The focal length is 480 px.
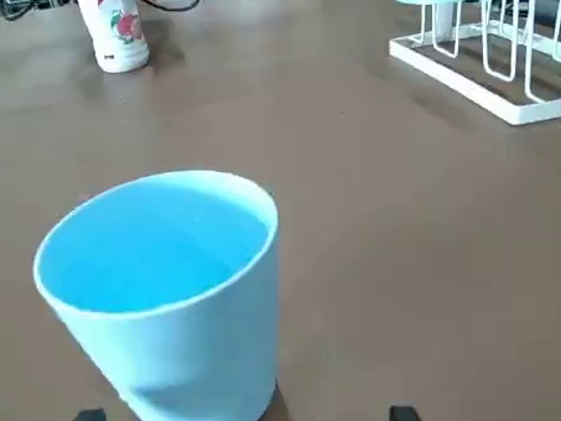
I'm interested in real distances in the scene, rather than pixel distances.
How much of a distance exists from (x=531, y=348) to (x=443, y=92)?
0.30m

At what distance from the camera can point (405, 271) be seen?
0.25 metres

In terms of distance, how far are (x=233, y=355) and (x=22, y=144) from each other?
399 mm

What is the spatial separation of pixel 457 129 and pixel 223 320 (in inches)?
11.85

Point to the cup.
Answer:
(171, 305)

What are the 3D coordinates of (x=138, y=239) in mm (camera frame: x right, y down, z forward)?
(-54, 11, 181)

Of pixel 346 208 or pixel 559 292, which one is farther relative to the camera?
pixel 346 208

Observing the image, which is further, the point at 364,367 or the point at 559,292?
the point at 559,292

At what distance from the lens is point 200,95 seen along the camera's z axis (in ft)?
1.68

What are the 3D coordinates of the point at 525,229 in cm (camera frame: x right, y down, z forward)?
(13.5, 1.1, 26.3)

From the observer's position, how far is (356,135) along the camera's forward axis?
0.39 m

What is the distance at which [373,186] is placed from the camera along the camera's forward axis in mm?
319

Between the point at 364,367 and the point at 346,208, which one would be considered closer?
the point at 364,367

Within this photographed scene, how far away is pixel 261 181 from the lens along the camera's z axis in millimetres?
343

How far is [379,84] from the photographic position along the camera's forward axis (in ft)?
1.56

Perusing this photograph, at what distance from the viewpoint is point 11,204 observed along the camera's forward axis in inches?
14.11

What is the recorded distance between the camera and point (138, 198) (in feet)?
0.58

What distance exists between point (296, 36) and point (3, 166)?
0.41 m
